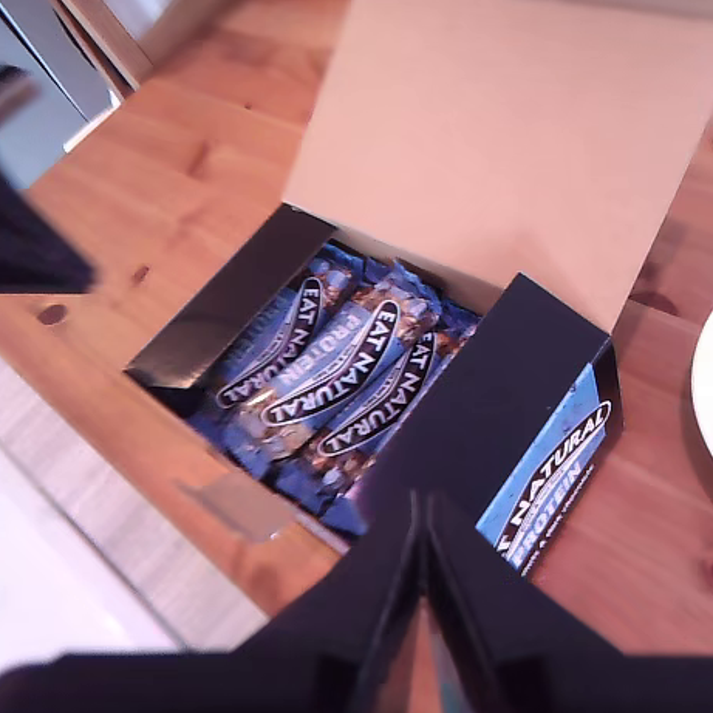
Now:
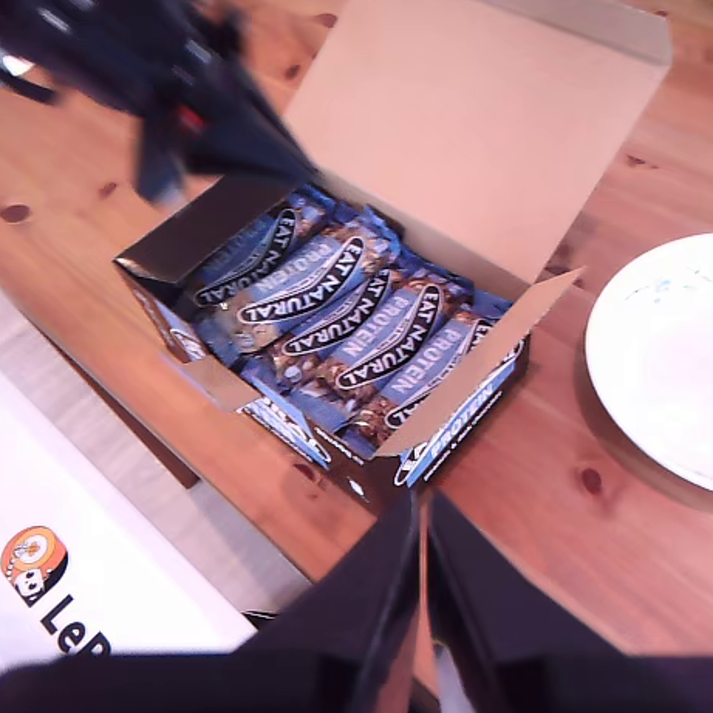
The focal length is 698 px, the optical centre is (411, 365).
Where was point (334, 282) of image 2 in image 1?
[368, 360]
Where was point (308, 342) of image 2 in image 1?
[347, 437]
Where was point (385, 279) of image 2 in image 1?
[430, 345]
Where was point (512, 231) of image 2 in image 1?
[575, 271]
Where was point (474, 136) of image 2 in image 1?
[512, 160]
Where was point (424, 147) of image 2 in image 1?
[454, 183]
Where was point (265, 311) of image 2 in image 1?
[291, 408]
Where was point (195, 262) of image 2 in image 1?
[210, 359]
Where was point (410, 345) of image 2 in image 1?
hidden
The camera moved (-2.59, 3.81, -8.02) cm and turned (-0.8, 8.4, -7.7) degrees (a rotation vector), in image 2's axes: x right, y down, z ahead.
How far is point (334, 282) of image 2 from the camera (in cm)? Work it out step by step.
In image 1: (368, 360)
Lens distortion: small
With the camera's turn undone = (368, 360) rotated by (0.8, -8.4, 7.7) degrees = (266, 337)
Shift in x = 266 - 334 = -68 px
Pixels from centre = 266 - 411 = -145 px
Depth = (focal length * move right - pixels from centre * move ahead) / shift = (698 * (-2.59) - (-145) * (-8.02)) / (-68) = (-1807.82 - 1162.9) / (-68) = -2970.72 / (-68) = 43.7 cm
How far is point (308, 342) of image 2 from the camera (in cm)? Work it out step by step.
In image 1: (347, 437)
Lens distortion: small
With the camera's turn undone = (347, 437) rotated by (0.8, -8.4, 7.7) degrees = (233, 412)
Shift in x = 233 - 308 = -75 px
Pixels from centre = 233 - 411 = -178 px
Depth = (focal length * move right - pixels from centre * move ahead) / shift = (698 * (-2.59) - (-178) * (-8.02)) / (-75) = (-1807.82 - 1427.56) / (-75) = -3235.38 / (-75) = 43.1 cm
